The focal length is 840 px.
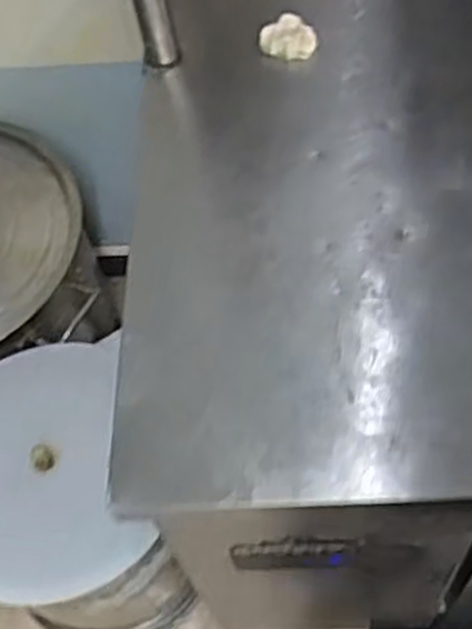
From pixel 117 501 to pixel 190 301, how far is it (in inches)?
7.55

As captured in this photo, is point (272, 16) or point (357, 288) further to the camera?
point (272, 16)

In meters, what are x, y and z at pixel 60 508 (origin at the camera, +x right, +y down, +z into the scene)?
(-0.239, 0.268, 1.164)

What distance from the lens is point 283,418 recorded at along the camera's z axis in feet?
2.354

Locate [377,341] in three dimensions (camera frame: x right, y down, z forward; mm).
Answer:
(128, 25, 748)

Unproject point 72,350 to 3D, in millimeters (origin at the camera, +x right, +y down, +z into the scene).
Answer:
(-239, 55, 1264)

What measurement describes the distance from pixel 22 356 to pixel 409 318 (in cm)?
69.6

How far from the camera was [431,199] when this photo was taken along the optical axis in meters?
0.820

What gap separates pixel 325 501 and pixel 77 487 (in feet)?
1.909

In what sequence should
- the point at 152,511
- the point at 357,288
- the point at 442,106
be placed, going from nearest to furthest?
the point at 152,511
the point at 357,288
the point at 442,106

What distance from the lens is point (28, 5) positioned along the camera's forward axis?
1.482 m

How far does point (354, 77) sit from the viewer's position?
3.010ft

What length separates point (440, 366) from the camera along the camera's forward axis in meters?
0.727

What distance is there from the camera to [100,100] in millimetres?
1432

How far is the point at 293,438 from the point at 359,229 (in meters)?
0.226

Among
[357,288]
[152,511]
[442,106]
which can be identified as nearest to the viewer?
[152,511]

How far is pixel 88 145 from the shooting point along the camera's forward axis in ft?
5.008

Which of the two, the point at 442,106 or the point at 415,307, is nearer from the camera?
the point at 415,307

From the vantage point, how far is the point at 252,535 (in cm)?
81.8

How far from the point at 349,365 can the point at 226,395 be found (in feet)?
0.370

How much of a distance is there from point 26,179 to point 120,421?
0.785m

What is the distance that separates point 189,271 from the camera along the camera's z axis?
0.790 metres

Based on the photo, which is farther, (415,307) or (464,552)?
(464,552)
